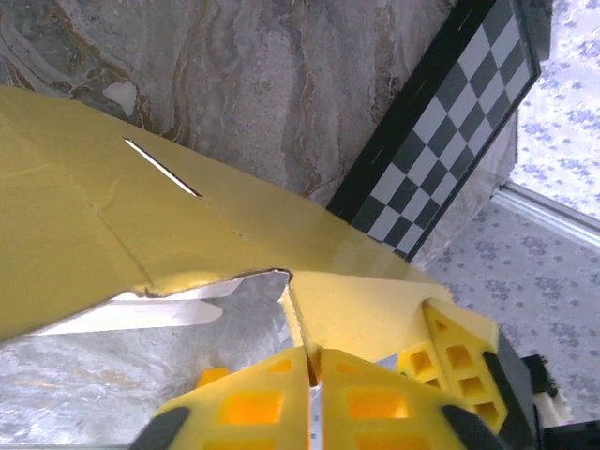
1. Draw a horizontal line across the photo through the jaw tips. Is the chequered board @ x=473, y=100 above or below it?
The chequered board @ x=473, y=100 appears above the jaw tips in the photo.
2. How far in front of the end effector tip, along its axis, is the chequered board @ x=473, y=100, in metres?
The chequered board @ x=473, y=100: 0.375 metres.
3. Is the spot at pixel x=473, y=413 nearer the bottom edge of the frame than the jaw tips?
Yes.
